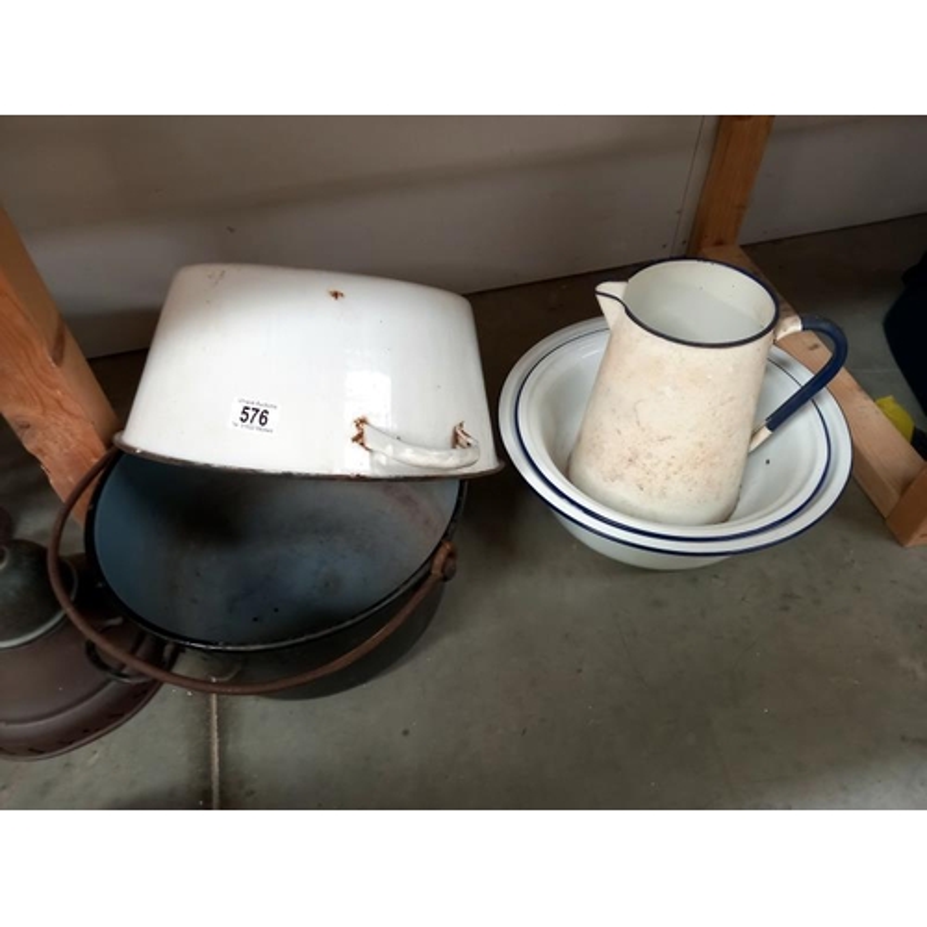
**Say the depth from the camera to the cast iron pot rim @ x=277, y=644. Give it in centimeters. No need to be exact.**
roughly 92 cm

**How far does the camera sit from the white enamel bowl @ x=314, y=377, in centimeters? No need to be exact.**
roughly 94 cm

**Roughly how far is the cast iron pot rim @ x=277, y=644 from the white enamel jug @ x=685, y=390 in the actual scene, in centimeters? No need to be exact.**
roughly 42 cm

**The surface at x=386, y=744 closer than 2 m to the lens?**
yep

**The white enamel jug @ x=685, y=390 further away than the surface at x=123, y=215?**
nope

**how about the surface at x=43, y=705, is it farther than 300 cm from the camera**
nope

